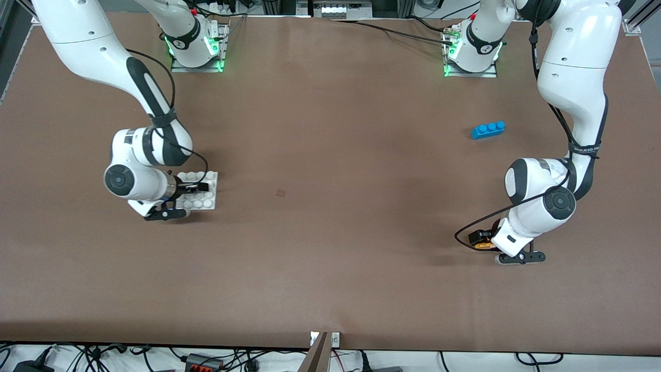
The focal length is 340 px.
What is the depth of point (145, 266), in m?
1.031
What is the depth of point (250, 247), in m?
1.052
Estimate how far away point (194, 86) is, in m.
1.244
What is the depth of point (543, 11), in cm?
66.4
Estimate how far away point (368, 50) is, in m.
1.281
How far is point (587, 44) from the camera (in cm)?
61.0
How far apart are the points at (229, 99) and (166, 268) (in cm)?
61.2
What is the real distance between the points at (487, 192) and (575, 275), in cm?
34.8
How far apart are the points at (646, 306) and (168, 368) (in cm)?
139.8
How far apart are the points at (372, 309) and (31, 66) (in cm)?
152.3
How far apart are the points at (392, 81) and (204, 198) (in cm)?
78.4
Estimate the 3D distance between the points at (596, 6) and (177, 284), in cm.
119.1
